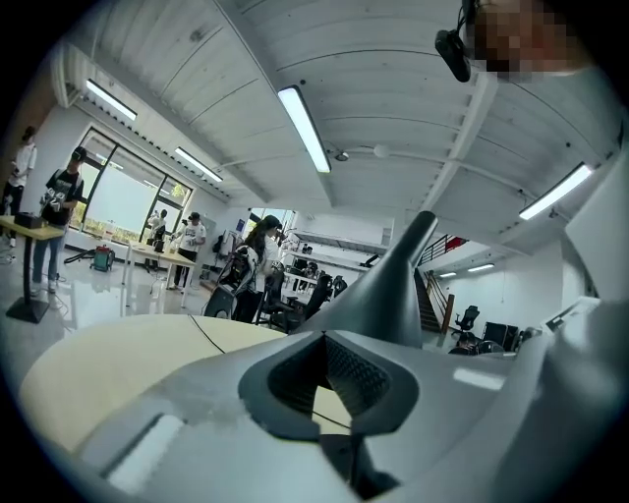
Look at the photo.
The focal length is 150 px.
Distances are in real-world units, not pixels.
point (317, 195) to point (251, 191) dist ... 1.41 m
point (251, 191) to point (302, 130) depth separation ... 1.70 m
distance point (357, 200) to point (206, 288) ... 3.70 m
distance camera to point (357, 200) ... 2.62 m
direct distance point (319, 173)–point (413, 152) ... 1.26 m
